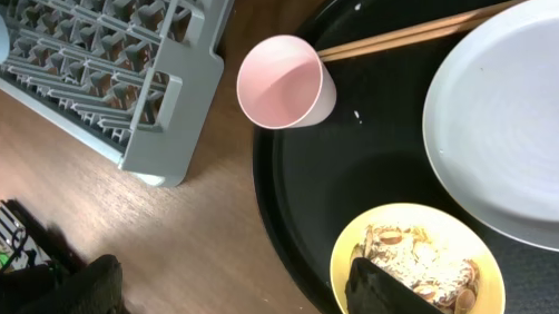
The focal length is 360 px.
<question>Please report the left/right offset of the yellow bowl @ [419, 278] from the gripper.</question>
<answer>15.4 cm to the right</answer>
<question>how much do we translate the arm in the plane perpendicular to the gripper's axis to target the chopsticks @ [413, 32]</question>
<answer>16.1 cm to the right / 2.7 cm up</answer>
<question>fingers to the pink cup @ [285, 81] how far</question>
<answer>25.4 cm</answer>
<question>How far do I shift left or right to line up with the pale plate @ [519, 123]?</question>
<answer>22.2 cm to the right</answer>
<question>The yellow bowl @ [419, 278] — how far ahead of the fingertips along the approach axis?</question>
<answer>15.2 cm</answer>
<question>The yellow bowl @ [419, 278] - up or down from the tool axis in the wrist image?</question>
<answer>down</answer>
<question>How far is the chopsticks @ [413, 32] from where the picture was taken?</question>
<answer>32.1 cm</answer>
